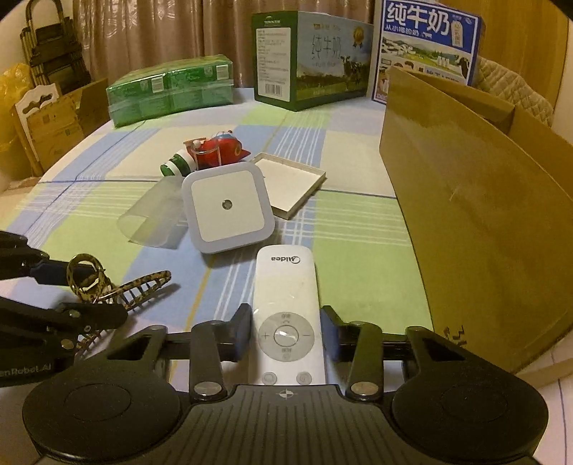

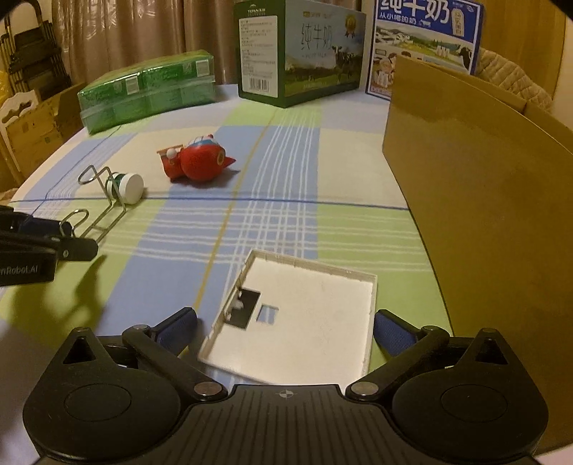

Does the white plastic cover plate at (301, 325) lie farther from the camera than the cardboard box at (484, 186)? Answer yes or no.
yes
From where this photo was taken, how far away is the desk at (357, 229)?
From where the picture was taken, the desk at (357, 229) is about 0.212 m away.
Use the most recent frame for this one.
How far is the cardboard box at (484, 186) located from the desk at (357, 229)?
The Euclidean distance from the cardboard box at (484, 186) to the desk at (357, 229) measures 0.112 m.
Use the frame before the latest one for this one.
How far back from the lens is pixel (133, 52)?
The camera sees pixel (133, 52) at a depth of 1.088 m.
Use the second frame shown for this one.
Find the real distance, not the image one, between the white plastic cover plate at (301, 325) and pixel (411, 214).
A string stretched from the white plastic cover plate at (301, 325) to pixel (411, 214) would measure 0.149 m.
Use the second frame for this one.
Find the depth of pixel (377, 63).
The distance from the camera to pixel (377, 63) is 0.444 m.
